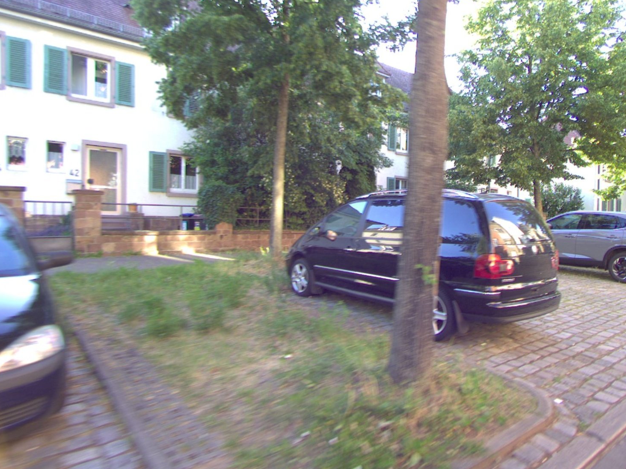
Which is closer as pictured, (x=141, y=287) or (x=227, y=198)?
(x=141, y=287)

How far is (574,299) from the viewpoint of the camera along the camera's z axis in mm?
7219

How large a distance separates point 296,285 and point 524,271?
12.7 ft

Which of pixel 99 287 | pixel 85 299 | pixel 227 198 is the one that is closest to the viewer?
pixel 85 299

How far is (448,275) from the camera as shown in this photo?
15.4ft

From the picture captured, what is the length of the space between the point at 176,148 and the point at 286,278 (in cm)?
957

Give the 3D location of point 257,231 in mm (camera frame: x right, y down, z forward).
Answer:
(-1644, -107, 13031)

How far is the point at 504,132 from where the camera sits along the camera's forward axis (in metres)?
16.2

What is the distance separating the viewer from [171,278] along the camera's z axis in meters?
7.38

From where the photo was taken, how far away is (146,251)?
1117cm

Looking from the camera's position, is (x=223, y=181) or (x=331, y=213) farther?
(x=223, y=181)

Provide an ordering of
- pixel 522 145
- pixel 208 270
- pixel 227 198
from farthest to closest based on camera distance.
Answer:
pixel 522 145, pixel 227 198, pixel 208 270

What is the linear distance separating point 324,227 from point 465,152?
475 inches

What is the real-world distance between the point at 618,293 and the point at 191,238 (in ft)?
33.1

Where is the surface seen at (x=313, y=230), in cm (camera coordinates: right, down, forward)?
(1, -6, 660)

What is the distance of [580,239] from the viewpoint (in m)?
10.1

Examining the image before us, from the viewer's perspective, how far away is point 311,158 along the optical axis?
12853 millimetres

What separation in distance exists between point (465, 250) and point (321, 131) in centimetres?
662

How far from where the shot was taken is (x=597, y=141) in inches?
557

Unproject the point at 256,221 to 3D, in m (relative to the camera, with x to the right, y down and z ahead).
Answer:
(-1.74, -0.39, 13.54)

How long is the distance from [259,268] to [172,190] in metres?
8.29

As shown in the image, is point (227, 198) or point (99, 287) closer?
point (99, 287)

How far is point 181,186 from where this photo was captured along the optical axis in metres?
15.8
